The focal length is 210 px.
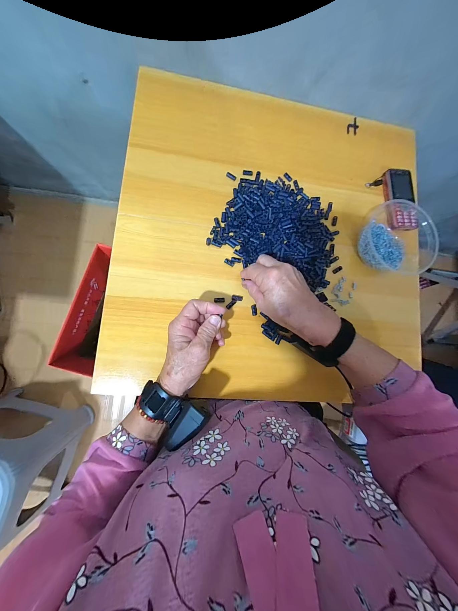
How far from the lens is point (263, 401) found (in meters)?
0.359

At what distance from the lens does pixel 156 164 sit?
37.5cm

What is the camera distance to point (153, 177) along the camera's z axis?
1.219 feet

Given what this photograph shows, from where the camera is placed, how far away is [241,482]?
0.700 feet

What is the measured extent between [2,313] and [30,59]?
0.758m

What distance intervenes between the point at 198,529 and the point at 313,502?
4.12 inches

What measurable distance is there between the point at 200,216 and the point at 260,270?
16.8 centimetres

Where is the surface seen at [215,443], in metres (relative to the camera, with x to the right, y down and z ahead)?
(-0.016, 0.171, 0.259)

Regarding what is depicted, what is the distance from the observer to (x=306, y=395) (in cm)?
37.7

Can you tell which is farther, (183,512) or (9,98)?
(9,98)

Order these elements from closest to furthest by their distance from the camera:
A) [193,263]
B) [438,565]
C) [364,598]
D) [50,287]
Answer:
1. [364,598]
2. [438,565]
3. [193,263]
4. [50,287]

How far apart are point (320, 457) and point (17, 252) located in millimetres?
1138

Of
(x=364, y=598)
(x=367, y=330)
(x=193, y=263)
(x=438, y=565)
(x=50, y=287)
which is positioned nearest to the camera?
(x=364, y=598)

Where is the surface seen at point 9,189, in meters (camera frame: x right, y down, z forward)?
(-0.809, -0.428, 0.770)

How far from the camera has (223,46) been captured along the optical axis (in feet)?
1.263

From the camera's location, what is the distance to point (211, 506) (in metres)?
0.188

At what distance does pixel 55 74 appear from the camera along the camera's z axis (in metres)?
0.415

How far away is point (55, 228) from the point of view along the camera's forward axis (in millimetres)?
825

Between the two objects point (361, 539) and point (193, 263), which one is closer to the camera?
point (361, 539)

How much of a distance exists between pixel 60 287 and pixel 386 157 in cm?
108.6

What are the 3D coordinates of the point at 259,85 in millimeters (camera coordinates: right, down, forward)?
(62, -445, 422)

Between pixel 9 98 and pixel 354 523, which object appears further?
pixel 9 98

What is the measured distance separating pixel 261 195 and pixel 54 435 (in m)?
0.893
